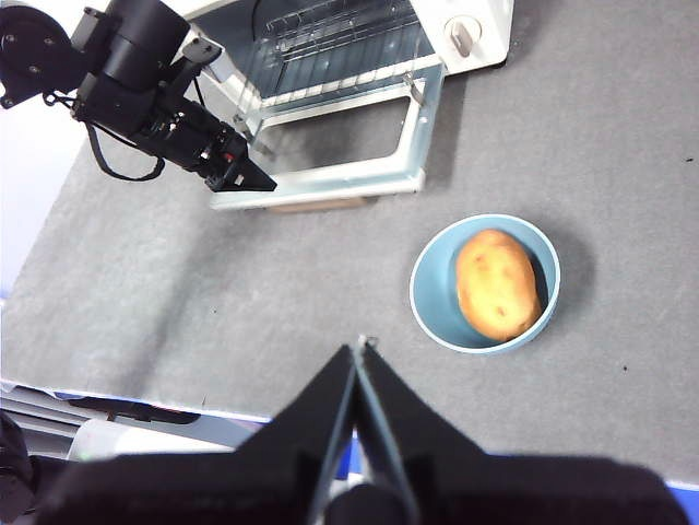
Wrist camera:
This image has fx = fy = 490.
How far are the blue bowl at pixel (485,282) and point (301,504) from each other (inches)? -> ~13.5 inches
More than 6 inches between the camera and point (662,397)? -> yes
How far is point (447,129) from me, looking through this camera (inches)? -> ~21.7 inches
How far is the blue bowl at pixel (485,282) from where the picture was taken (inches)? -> ~15.2 inches
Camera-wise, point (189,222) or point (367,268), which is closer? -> point (367,268)
